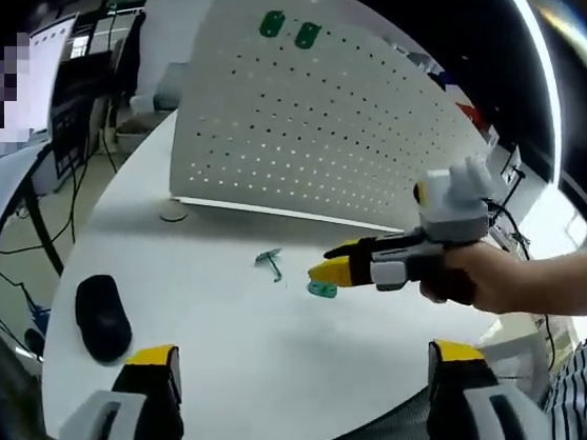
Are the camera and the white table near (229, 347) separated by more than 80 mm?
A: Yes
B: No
A
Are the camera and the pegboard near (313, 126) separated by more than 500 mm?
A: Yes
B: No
B
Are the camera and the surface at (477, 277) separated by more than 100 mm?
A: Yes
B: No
A
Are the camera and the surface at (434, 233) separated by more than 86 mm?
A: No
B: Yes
B
